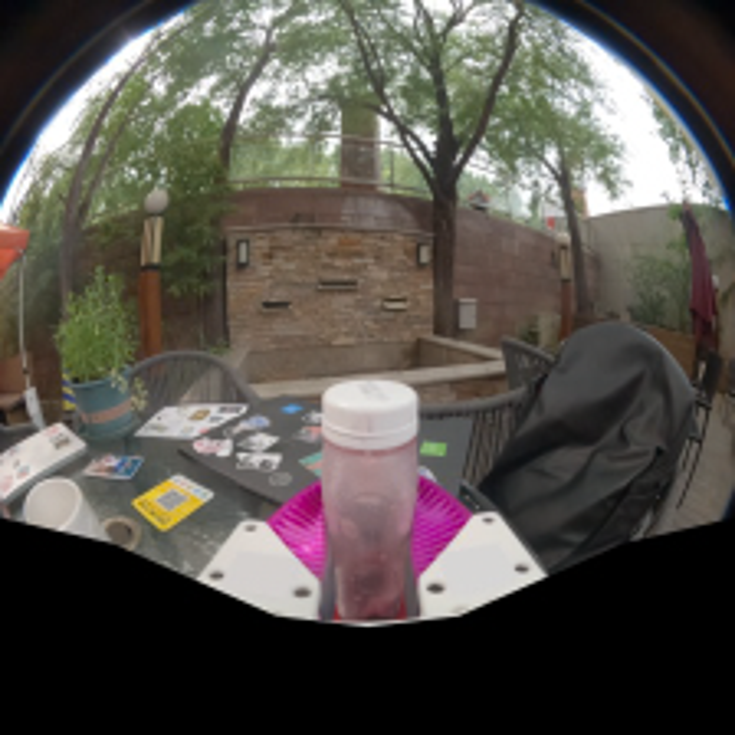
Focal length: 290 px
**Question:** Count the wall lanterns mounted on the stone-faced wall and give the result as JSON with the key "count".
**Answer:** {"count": 2}

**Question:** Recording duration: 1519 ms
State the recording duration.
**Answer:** The recording duration is 1519 ms.

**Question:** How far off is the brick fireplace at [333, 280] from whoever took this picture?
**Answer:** The camera sees the brick fireplace at [333, 280] at a depth of 3.27 m.

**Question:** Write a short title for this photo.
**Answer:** Bottle at an outdoor patio table

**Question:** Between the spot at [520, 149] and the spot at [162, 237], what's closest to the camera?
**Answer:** Between the spot at [162, 237] and the spot at [520, 149], the nearer to the camera turns out to be the spot at [162, 237].

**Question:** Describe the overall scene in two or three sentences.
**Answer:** A gripper holds a translucent bottle with a white cap over a patio table, in front of a bright magenta ribbed surface. Stickers, a laptop, a white cup and a potted plant are on the table, with woven chairs around it and a black cover draped over one. Behind them are a stone-faced wall, trees and a pale sky.

